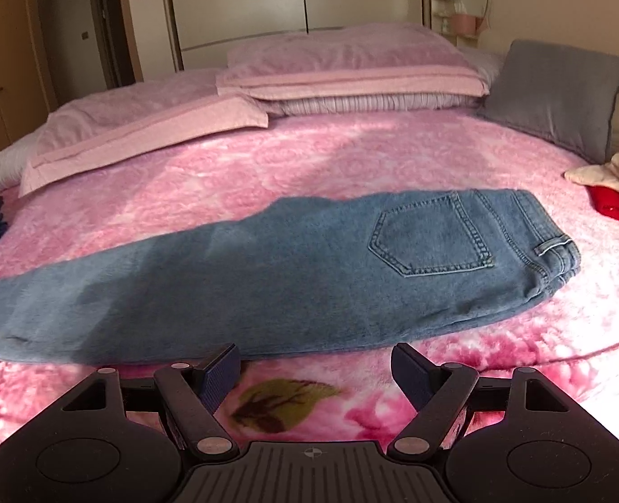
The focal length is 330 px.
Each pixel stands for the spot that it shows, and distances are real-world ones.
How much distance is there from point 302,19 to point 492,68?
158.4cm

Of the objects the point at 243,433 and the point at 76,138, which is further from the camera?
the point at 76,138

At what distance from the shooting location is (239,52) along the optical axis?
87.9cm

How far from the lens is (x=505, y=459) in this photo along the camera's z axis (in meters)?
0.046

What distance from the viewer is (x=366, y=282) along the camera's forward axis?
0.334 m

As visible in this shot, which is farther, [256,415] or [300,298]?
[300,298]

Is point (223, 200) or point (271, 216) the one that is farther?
point (223, 200)

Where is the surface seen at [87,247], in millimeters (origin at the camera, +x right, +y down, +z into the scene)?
(-393, -12, 500)

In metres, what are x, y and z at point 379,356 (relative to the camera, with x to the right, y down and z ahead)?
(0.059, 0.088, 0.267)

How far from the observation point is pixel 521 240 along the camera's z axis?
329 millimetres

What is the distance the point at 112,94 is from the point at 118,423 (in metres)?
1.131

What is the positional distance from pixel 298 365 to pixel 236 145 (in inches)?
24.57

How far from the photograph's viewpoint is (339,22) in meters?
1.851

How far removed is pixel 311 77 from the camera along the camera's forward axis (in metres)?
0.768

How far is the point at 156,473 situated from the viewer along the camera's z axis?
0.147 feet

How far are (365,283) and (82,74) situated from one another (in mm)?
2579

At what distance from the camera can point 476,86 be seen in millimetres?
747

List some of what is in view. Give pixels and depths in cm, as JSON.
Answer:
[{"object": "grey cushion", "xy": [557, 92], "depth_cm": 64.7}]
